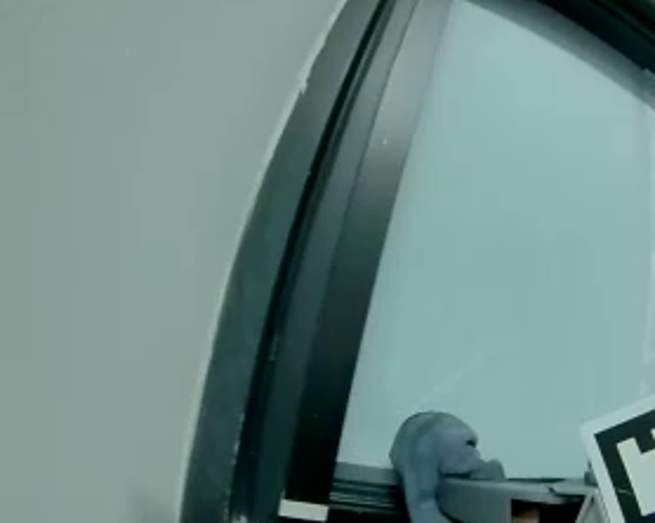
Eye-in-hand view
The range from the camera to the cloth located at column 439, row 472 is 21.5 cm.
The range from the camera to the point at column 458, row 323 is 33.6 cm.
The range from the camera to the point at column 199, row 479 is 20.8 cm.
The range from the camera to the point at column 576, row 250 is 36.9 cm.
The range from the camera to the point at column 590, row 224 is 38.0 cm.
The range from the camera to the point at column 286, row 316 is 25.4 cm.
